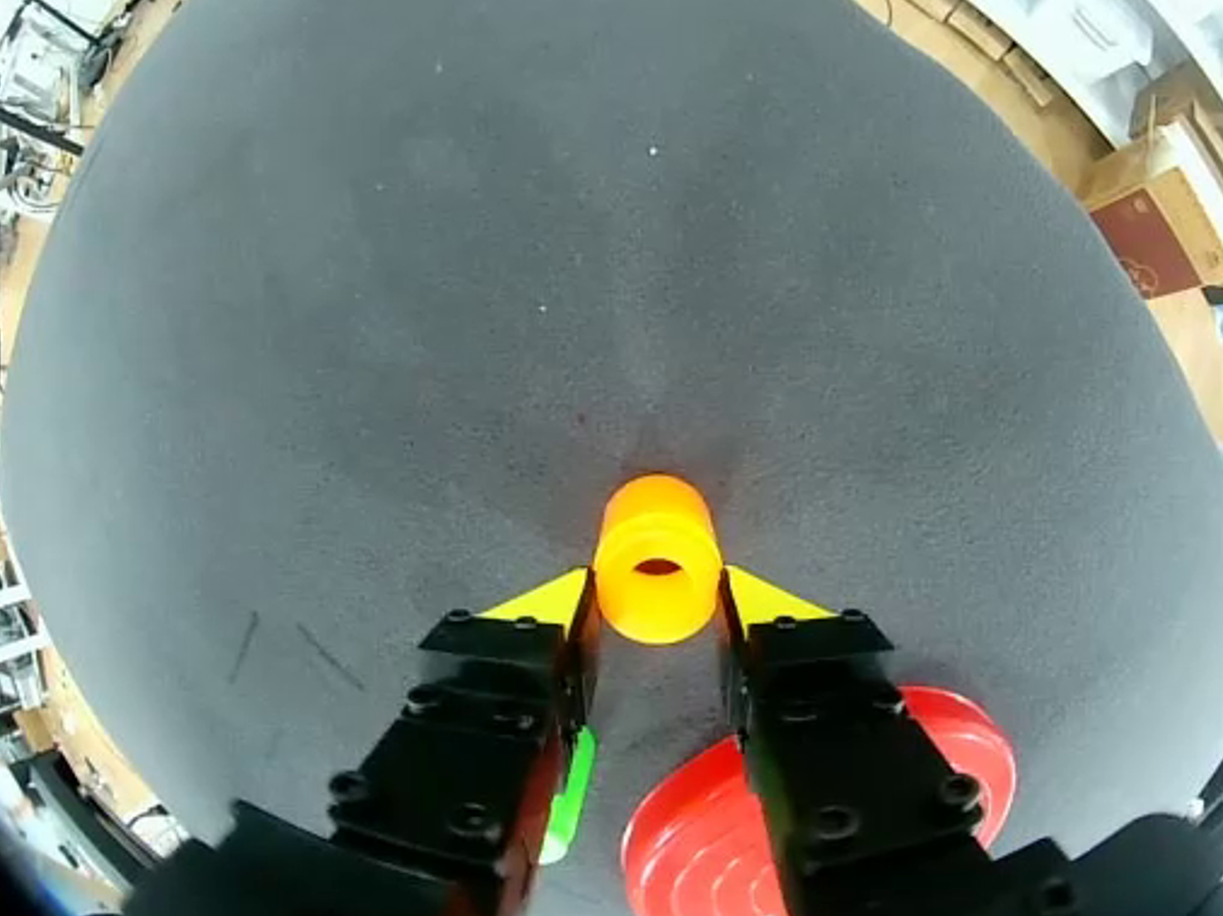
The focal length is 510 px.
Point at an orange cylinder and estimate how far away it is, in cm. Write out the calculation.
Position in the image: (658, 513)
Edges: (598, 549), (722, 570)
Apparent span = √((722 − 598)² + (570 − 549)²) = 126 px
True span ≈ 3.1 cm
Distance from the camera = focal length × true span / apparent span = 510 × 3.1 / 126 = 12.5 cm
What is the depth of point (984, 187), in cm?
15.8
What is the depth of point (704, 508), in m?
0.142
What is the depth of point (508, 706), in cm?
7.7
